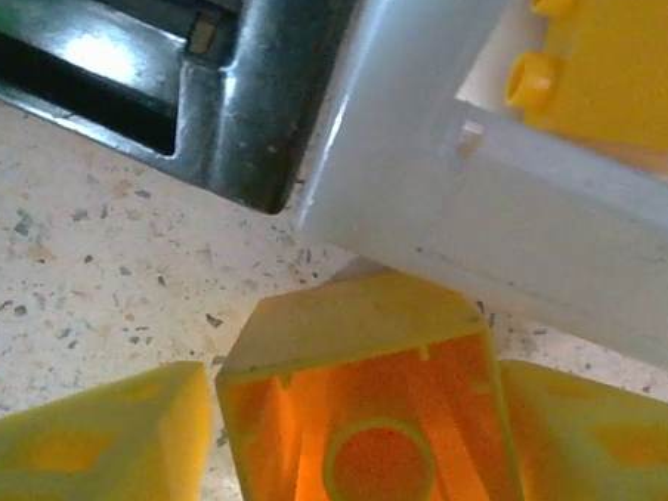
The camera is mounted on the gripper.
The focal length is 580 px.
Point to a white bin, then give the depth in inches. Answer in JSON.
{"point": [452, 113], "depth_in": 2}

